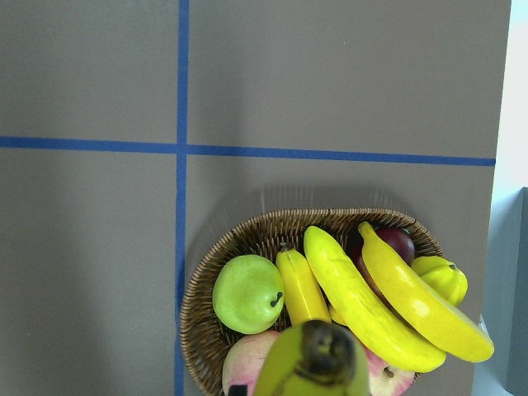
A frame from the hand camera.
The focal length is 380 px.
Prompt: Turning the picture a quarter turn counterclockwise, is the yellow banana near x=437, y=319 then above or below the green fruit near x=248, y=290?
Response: Above

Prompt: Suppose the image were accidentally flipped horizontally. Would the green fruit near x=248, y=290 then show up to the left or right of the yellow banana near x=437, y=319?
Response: Right

